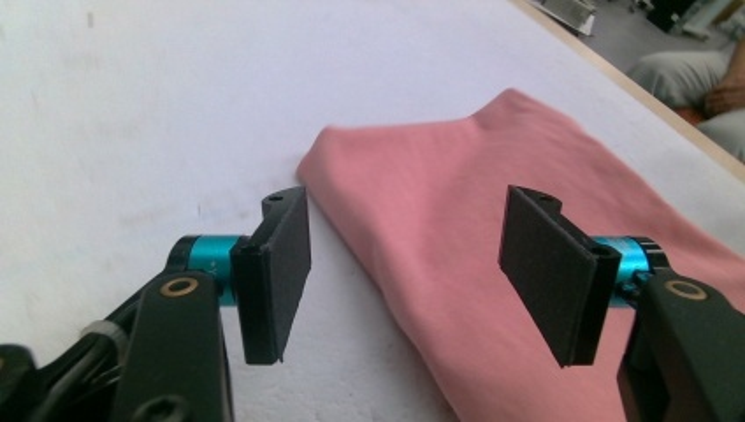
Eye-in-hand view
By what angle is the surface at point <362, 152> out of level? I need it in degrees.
6 degrees
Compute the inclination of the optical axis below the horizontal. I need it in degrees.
47 degrees
